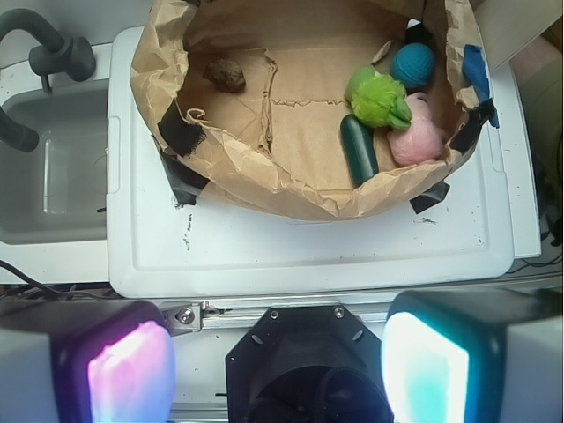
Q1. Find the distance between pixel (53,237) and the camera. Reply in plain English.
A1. Roughly 30.7cm from the viewpoint.

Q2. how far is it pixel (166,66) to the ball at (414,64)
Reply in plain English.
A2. Close to 21.8cm.

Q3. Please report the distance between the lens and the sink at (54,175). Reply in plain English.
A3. Roughly 32.6cm from the viewpoint.

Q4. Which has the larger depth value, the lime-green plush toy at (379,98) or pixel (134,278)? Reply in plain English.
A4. Pixel (134,278) is the more distant one.

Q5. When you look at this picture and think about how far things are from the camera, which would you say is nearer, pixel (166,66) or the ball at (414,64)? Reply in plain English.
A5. It's pixel (166,66).

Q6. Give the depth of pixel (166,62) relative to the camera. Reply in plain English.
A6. 19.7cm, roughly.

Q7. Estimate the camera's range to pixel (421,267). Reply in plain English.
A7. It's roughly 27.7cm from the lens.

